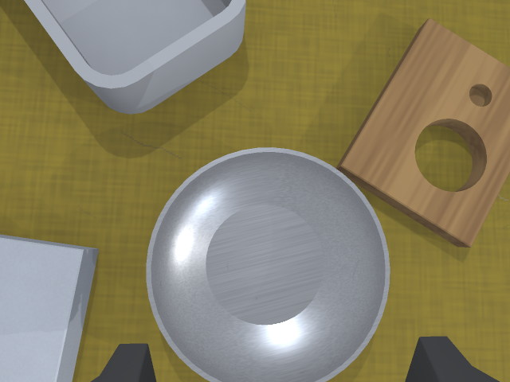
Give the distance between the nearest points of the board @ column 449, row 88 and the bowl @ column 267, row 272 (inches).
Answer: about 0.4 inches
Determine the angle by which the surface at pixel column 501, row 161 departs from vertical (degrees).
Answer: about 90°
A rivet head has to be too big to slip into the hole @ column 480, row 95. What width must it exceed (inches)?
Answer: about 0.4 inches
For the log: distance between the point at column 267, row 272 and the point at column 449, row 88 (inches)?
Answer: about 4.2 inches
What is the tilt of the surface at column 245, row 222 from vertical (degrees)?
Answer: about 90°
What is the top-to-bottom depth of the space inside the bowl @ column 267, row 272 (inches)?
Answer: about 0.7 inches
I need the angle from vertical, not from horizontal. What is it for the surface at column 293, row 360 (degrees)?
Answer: about 48°
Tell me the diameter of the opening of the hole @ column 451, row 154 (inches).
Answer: about 1.2 inches
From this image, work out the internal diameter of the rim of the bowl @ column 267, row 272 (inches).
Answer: about 3.2 inches
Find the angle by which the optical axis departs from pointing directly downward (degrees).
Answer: about 8°
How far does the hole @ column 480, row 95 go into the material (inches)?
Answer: about 0.2 inches
